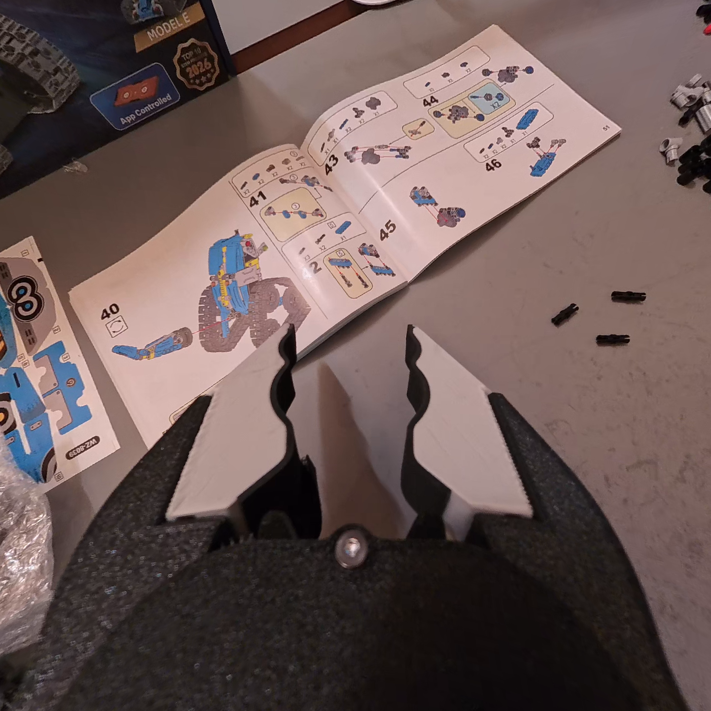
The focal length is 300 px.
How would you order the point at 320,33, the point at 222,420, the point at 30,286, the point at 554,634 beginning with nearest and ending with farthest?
the point at 554,634 < the point at 222,420 < the point at 30,286 < the point at 320,33

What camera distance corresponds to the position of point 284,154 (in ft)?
0.649

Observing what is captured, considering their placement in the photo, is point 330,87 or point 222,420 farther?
point 330,87

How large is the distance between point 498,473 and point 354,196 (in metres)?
0.187

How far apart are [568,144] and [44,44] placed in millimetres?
319

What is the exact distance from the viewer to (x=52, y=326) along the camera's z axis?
196 millimetres

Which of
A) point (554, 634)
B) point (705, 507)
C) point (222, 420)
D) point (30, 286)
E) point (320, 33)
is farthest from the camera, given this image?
point (320, 33)

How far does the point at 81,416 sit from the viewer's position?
0.183 meters

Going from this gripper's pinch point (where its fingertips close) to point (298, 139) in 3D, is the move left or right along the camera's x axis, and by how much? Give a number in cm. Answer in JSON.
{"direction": "left", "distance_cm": 4.1}

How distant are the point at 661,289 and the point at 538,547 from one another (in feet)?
0.694

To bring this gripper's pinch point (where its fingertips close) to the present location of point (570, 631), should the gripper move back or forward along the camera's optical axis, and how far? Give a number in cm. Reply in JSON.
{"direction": "back", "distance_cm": 11.0}

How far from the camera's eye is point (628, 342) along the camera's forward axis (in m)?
0.175

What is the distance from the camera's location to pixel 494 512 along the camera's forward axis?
62 millimetres

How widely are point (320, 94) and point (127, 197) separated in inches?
6.27

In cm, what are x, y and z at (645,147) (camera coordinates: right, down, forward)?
(19.5, -14.0, 20.1)

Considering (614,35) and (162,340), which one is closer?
(162,340)

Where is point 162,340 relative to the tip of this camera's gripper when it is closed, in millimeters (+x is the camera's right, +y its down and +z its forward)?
(-121, 5, 35)

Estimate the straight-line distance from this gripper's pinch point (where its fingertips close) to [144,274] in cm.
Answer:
15.0

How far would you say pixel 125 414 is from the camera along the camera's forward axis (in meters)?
0.183

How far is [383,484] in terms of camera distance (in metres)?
0.168

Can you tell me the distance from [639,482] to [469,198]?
188mm

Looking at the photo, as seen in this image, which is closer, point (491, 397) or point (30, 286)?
point (491, 397)

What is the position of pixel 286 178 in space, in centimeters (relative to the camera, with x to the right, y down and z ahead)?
(-4.4, -11.4, 19.2)

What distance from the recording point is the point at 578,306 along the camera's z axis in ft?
0.596

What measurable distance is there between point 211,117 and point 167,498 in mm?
272

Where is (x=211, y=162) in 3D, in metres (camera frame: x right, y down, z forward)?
(-0.104, -0.140, 0.216)

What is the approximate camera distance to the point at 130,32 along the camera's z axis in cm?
17.8
